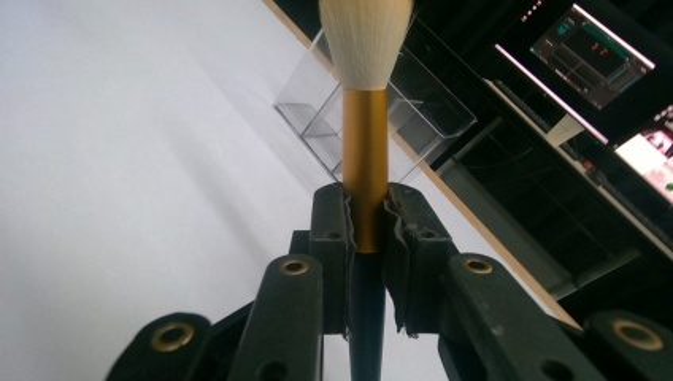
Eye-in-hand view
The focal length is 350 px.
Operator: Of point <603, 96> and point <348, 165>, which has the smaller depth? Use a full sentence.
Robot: Between point <603, 96> and point <348, 165>, the one that comes first in depth is point <348, 165>.
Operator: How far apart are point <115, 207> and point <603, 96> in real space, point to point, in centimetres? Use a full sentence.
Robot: Measured point to point, point <115, 207> and point <603, 96> are 169.9 centimeters apart.
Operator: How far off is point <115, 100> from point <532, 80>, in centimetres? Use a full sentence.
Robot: The segment joining point <532, 80> and point <115, 100> has a length of 164.3 centimeters.
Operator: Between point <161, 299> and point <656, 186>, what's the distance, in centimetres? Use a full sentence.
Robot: A string stretched from point <161, 299> to point <656, 186> would measure 175.1 centimeters.
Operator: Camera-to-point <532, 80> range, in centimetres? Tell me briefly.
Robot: The photo places point <532, 80> at a depth of 145.4 centimeters.
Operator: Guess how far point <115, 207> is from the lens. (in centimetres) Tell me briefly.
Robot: The range from the camera to point <115, 207> is 15.1 centimeters.
